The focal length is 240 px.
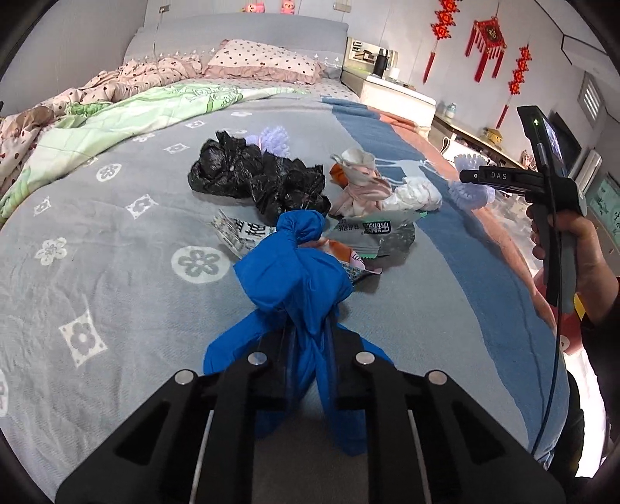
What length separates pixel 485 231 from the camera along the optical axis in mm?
276

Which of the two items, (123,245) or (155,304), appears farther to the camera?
(123,245)

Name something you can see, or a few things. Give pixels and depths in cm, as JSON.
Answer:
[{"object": "knotted blue glove", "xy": [295, 271], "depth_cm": 11.5}, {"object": "grey bedspread", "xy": [116, 271], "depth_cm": 14.6}, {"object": "pillow", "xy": [267, 62], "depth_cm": 115.9}]

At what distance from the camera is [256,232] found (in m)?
0.170

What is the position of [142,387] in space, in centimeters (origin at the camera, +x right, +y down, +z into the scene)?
(-10.0, 8.0, 9.6)

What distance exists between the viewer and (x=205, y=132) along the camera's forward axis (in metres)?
0.365

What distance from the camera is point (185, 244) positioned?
0.182m

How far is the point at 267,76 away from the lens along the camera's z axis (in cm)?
119.3

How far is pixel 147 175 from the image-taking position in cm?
24.9

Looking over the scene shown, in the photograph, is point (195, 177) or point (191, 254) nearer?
point (191, 254)

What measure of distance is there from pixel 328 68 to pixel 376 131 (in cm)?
153.3

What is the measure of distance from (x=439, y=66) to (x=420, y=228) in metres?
2.628

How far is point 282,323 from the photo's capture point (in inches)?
4.29

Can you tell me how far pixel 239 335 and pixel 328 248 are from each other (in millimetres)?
82

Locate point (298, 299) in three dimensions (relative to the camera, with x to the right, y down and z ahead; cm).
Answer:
(-0.6, 2.3, 11.1)

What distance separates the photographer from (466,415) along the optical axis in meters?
0.047

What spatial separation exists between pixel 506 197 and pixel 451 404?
3075 mm

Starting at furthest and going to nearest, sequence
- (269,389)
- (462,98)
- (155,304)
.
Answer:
1. (462,98)
2. (155,304)
3. (269,389)
